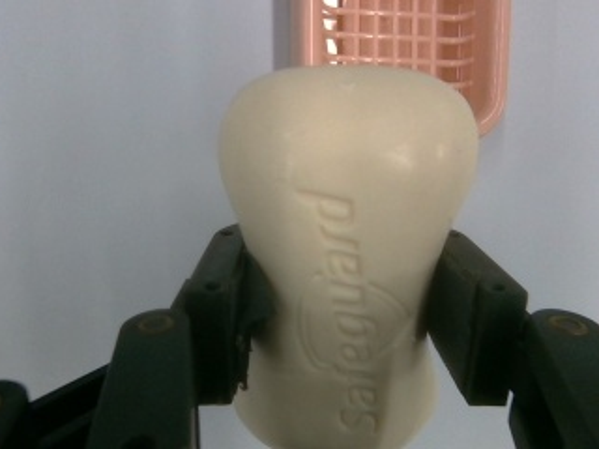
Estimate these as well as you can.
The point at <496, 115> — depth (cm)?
Estimated at 17.3 centimetres.

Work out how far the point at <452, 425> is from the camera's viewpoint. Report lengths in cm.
22.1 centimetres.

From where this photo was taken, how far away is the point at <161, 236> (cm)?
Depth: 18.5 centimetres.

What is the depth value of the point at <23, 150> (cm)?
It's roughly 17.2 centimetres from the lens.

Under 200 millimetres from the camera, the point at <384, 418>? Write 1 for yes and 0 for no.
1

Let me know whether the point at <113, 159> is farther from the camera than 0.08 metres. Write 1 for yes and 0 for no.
1

